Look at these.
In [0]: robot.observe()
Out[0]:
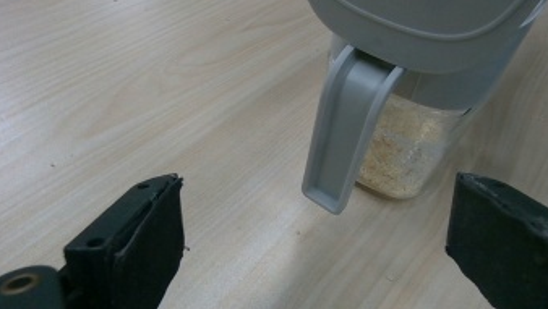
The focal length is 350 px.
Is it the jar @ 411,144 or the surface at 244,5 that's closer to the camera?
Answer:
the jar @ 411,144
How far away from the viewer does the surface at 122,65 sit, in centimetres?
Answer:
26.5 centimeters
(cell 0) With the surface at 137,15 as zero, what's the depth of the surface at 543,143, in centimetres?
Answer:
-8.7 centimeters
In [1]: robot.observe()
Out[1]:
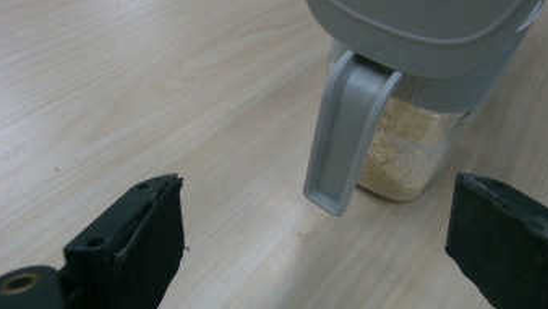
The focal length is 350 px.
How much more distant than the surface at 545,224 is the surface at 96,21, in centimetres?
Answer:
24.7 centimeters
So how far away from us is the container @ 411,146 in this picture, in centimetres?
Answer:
16.2 centimeters
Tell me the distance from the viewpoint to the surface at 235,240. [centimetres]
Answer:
17.7 centimeters
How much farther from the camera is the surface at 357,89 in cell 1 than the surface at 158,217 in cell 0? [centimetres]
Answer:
4.5 centimeters
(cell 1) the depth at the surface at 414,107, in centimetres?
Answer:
14.5 centimeters
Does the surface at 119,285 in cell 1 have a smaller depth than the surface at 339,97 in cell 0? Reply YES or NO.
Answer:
YES
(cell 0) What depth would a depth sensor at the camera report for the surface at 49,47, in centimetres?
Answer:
27.6 centimeters
